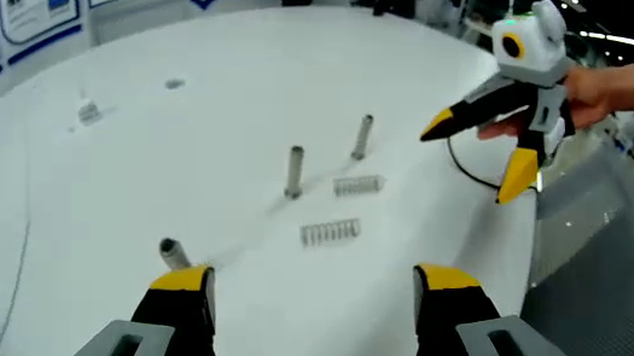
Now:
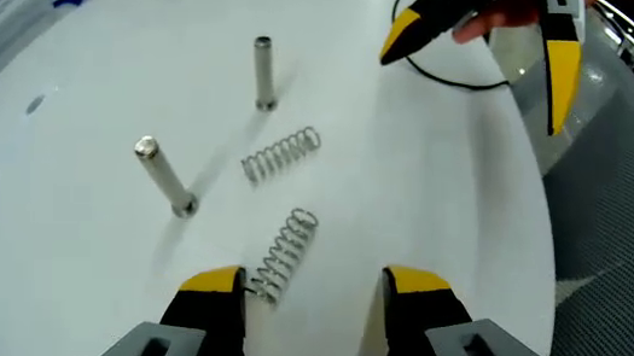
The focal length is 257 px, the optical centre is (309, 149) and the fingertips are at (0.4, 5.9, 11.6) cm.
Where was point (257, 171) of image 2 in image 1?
[341, 189]
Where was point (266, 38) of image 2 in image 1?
[371, 116]
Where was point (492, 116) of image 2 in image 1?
[500, 209]
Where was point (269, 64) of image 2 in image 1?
[367, 133]
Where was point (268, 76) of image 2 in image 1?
[364, 140]
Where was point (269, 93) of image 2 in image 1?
[362, 150]
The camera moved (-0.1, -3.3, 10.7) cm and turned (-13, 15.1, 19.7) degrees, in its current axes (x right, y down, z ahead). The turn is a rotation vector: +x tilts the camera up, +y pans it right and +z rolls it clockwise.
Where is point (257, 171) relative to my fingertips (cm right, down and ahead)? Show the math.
Same point in image 1: (341, 189)
Lens distortion: small
With the camera's turn undone = (341, 189) rotated by (13, -15.1, -19.7) degrees = (275, 130)
Parallax in y = 130 − 171 = -41 px
Pixels from centre = 130 − 149 = -19 px
Depth = (focal length × move down − pixels from centre × move ahead) ÷ parallax = (257 × (-3.3) − (-19) × 10.7) ÷ (-41) = (-848.1 − (-203.3)) ÷ (-41) = -644.8 ÷ (-41) = 15.7 cm
Right of the camera = (x − centre x) × depth ÷ focal length = (257 − 309) × 15.7 ÷ 257 = -3.2 cm
Down from the camera = (y − centre y) × depth ÷ focal length = (171 − 149) × 15.7 ÷ 257 = 1.3 cm
Offset = (right, down, depth) − fingertips = (-3.2, 1.3, 15.7) − (0.4, 5.9, 11.6) = (-3.6, -4.6, 4.1) cm
Is that point where the fingertips would close? no
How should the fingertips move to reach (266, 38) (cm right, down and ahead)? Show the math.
Same point in image 1: (371, 116)
Lens distortion: too large to triangulate
Estimated depth ≈ 15.7 cm
Right of the camera ≈ -2.9 cm
Down from the camera ≈ -7.4 cm
Offset = (right, down, depth) − fingertips = (-2.9, -7.4, 15.7) − (0.4, 5.9, 11.6) = (-3.3, -13.3, 4.1) cm
Is that point where the fingertips would close? no
